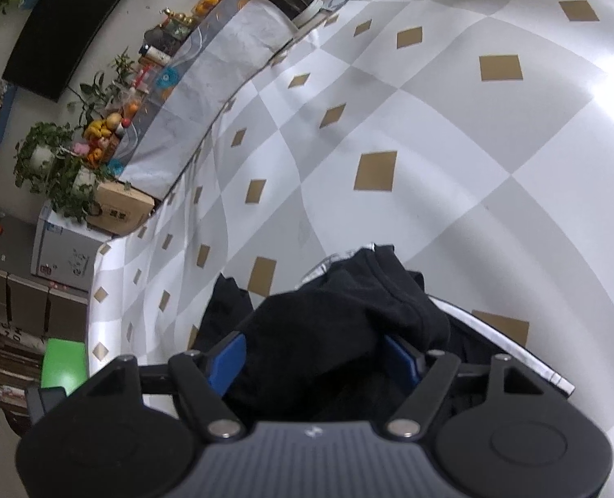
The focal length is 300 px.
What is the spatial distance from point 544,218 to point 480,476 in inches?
7.58

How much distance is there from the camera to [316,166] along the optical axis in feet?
1.218

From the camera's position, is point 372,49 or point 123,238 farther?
point 123,238

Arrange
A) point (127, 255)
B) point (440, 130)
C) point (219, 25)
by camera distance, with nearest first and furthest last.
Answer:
point (440, 130), point (127, 255), point (219, 25)

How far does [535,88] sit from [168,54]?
173.1cm

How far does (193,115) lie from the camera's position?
1.397 meters

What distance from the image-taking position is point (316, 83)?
49.3 centimetres

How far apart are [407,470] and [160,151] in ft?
5.688

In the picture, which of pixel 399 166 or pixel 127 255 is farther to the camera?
pixel 127 255

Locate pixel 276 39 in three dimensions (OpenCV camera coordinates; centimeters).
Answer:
(-15.8, -105.0, 125.1)

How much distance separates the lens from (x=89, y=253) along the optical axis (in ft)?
5.072

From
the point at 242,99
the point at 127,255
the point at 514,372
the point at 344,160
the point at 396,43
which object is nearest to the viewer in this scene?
the point at 514,372

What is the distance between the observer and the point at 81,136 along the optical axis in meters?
1.375

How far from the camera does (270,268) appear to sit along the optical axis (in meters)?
0.338

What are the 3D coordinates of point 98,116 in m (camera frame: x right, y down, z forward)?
(-1.230, -0.808, 1.362)

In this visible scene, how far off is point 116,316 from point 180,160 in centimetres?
104.9

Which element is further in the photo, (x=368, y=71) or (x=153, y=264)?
(x=153, y=264)

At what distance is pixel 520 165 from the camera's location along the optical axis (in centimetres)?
18.2

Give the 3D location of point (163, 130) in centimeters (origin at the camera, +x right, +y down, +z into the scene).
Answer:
(-75.4, -63.2, 139.3)

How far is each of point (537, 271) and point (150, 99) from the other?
1.647 m

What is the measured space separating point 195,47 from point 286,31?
0.448 m

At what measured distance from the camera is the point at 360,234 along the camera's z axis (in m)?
0.268

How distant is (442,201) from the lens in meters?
0.222
